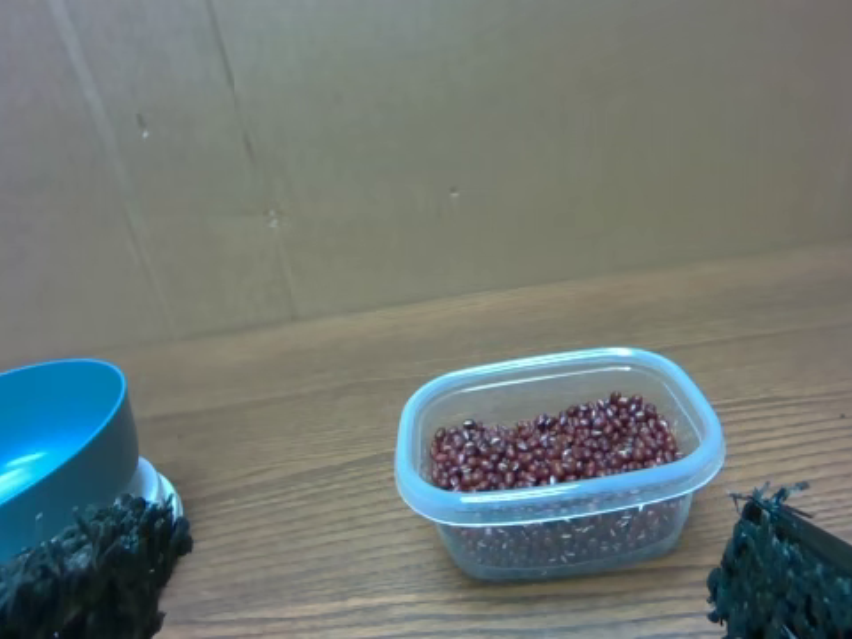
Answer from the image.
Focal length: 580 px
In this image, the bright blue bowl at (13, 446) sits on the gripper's left.
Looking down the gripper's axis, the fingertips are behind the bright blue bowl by 23.2 centimetres.
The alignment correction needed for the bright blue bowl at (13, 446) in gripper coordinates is 29.3 centimetres left and 16.2 centimetres down.
